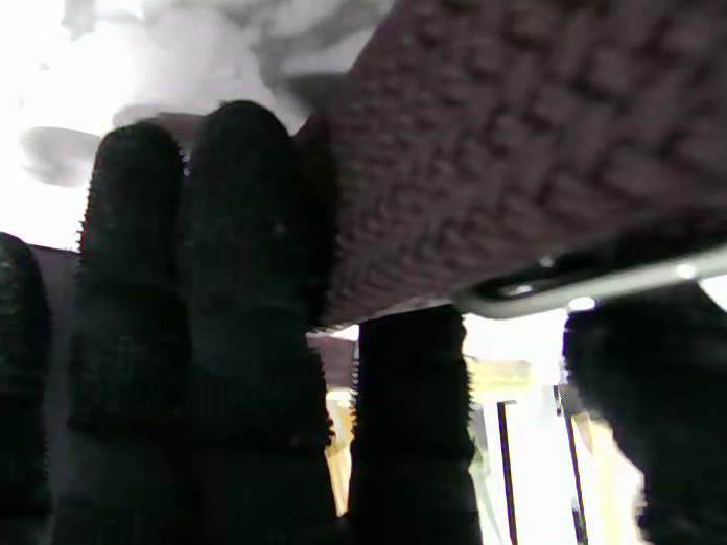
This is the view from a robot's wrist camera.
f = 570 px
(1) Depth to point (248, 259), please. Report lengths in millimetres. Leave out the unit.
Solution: 71
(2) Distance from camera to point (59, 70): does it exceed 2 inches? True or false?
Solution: True
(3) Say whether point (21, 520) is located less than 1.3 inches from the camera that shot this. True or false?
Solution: False
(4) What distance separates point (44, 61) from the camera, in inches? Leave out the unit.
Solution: 3.0
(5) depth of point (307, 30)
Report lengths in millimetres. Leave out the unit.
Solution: 80
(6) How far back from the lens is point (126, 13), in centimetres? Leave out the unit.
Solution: 7.1
